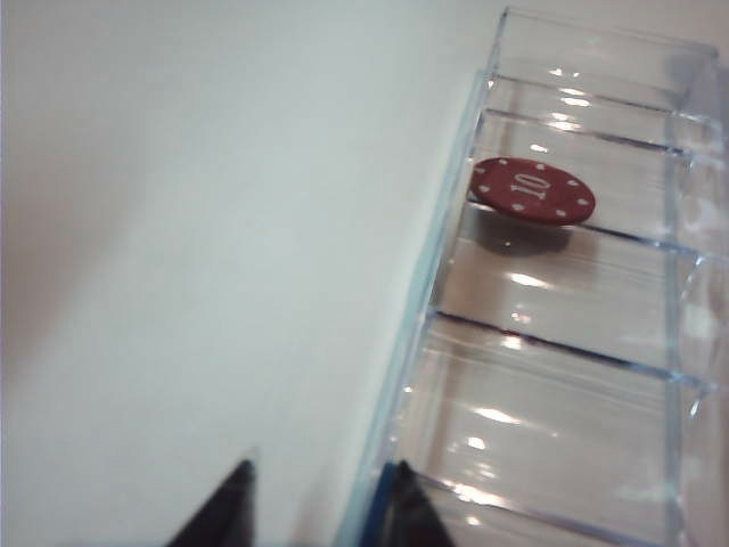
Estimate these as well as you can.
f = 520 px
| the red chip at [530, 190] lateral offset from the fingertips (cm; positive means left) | -6 |
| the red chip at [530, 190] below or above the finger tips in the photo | above |
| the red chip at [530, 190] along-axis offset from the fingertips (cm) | 9 |
